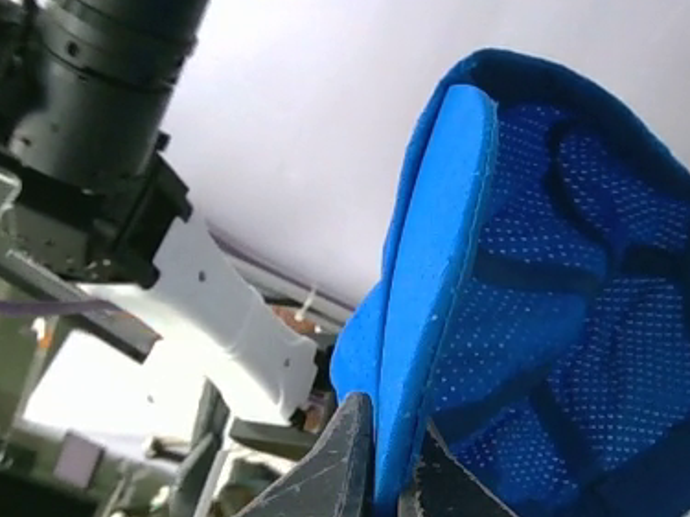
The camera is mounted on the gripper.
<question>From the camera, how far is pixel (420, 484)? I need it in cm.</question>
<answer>approximately 9.3 cm</answer>
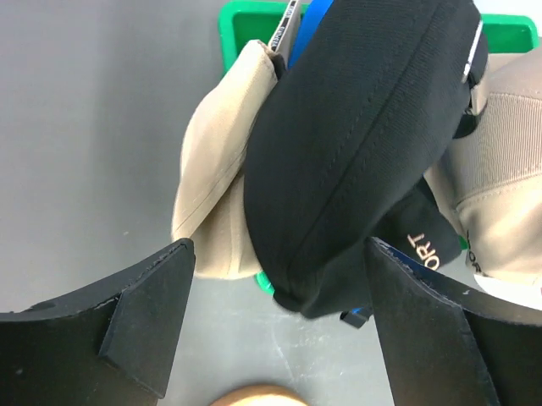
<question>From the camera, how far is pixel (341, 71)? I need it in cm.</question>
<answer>approximately 13.1 cm</answer>
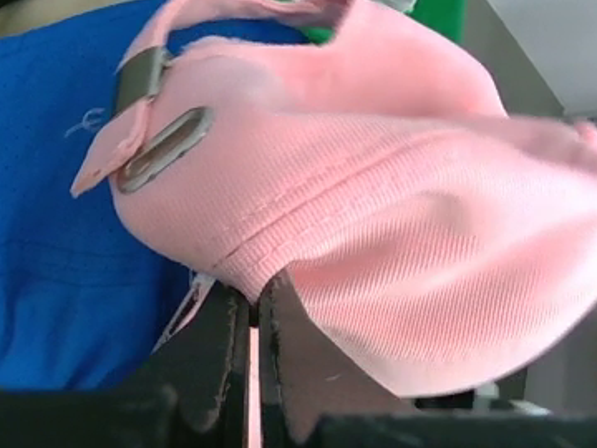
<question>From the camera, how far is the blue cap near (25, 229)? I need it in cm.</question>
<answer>approximately 20.2 cm</answer>
